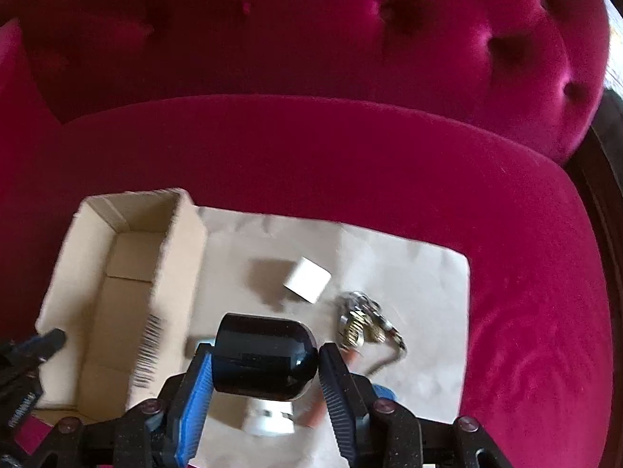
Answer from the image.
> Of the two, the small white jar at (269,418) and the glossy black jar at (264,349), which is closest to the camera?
The glossy black jar, it seems.
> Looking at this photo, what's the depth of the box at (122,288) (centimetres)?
Depth: 26.5 centimetres.
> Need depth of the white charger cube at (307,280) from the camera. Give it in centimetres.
23.8 centimetres, roughly.
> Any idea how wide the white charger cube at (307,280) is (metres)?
About 0.031 metres, judging by the image.
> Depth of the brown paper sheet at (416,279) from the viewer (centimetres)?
I'd say 25.0 centimetres.
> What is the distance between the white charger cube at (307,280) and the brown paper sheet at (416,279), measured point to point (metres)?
I get 0.108 metres.
